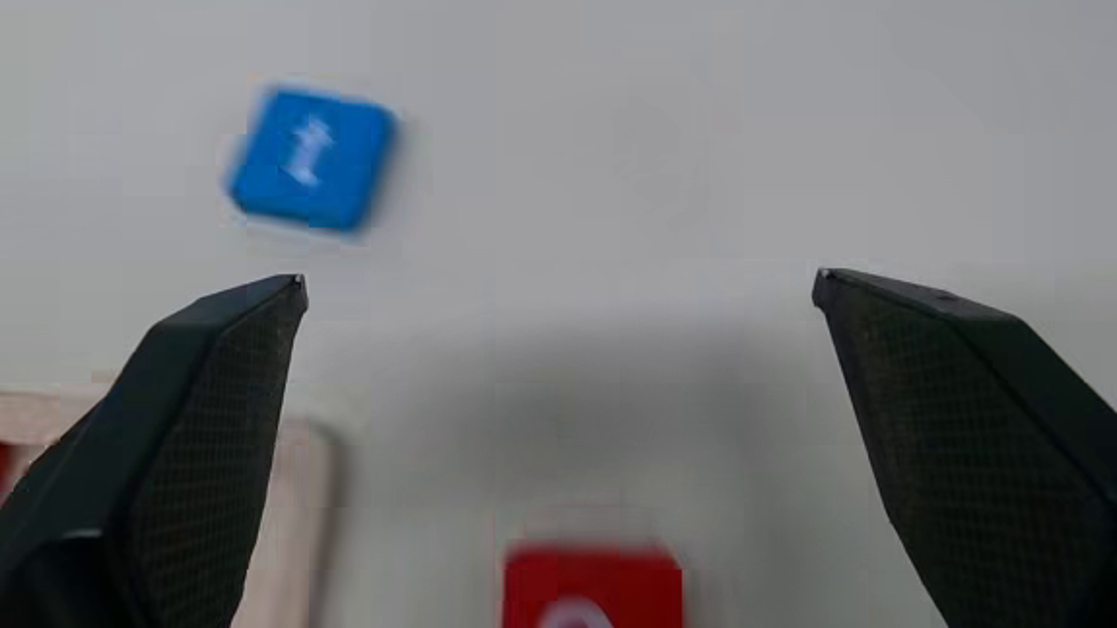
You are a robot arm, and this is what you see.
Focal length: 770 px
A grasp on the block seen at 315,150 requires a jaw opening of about 3 cm.
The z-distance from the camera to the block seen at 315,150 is 17 cm.
